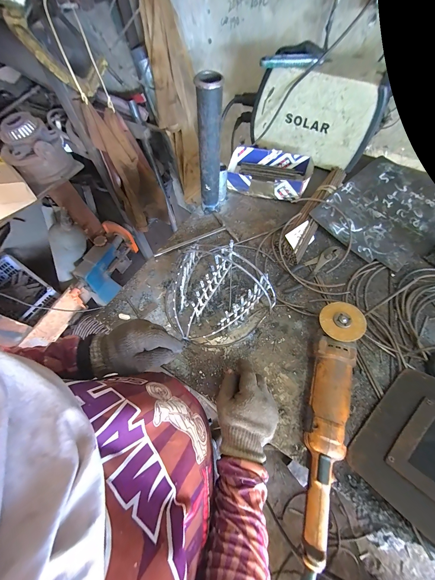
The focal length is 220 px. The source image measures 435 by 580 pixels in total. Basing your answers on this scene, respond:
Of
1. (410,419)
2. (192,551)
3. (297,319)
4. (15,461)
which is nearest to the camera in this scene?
(15,461)

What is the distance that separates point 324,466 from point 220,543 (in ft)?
0.574

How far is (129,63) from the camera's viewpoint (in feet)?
3.193

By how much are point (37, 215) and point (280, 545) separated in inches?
82.04

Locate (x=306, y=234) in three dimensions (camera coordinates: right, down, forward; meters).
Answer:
(0.231, -0.144, 0.571)

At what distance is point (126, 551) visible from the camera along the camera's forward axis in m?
0.155

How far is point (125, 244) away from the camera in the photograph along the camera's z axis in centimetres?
125.9

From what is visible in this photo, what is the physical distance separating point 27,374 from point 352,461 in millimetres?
480

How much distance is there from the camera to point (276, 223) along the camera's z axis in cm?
62.8

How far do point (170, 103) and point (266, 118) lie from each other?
1.243 ft

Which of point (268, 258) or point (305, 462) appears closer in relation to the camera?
point (305, 462)

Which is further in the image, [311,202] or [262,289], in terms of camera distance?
[311,202]

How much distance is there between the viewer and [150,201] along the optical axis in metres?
1.188

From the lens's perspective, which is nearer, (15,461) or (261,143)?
(15,461)

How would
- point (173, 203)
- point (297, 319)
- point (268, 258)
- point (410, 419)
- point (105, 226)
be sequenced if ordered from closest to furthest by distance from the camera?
point (410, 419) < point (297, 319) < point (268, 258) < point (105, 226) < point (173, 203)

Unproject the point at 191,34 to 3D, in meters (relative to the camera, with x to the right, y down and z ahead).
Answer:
(-0.092, -0.911, 0.786)

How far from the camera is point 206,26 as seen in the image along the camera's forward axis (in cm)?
75.9

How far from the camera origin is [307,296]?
0.525 m

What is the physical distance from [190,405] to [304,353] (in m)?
0.258

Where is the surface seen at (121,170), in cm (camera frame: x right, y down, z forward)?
(-39.1, -48.7, 89.5)

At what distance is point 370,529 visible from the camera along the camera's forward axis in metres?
0.941

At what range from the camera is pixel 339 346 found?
397 mm

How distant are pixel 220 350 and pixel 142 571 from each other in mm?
329
